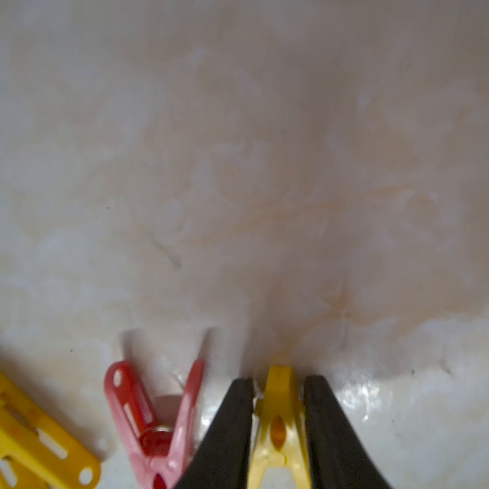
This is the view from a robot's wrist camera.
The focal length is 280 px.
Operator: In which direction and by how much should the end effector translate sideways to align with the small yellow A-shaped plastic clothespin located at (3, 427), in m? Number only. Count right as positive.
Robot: -0.090
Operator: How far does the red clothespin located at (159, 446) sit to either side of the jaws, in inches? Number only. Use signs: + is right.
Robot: -1.6
